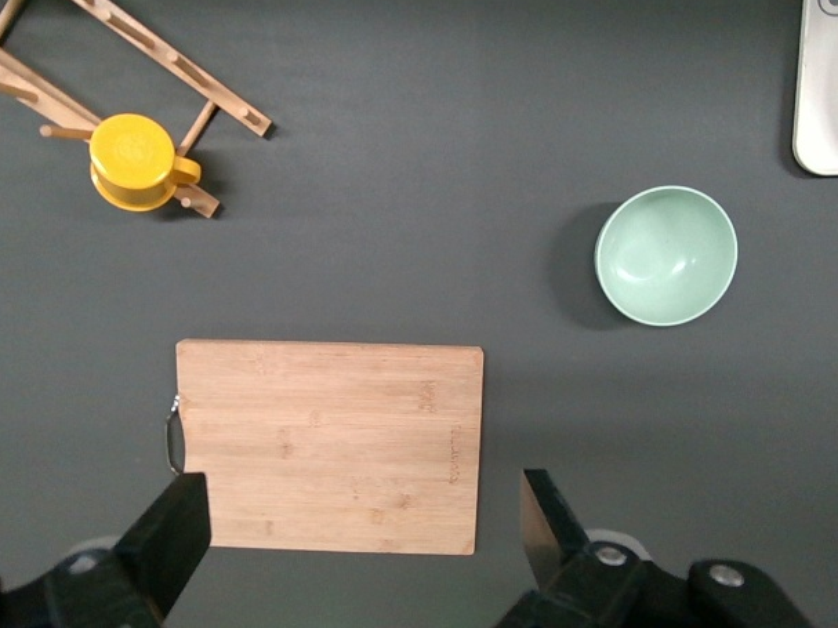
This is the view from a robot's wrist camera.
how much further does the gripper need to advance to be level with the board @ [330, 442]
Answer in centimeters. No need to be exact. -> 41 cm
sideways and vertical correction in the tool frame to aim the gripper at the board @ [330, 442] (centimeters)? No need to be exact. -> left 7 cm and down 13 cm
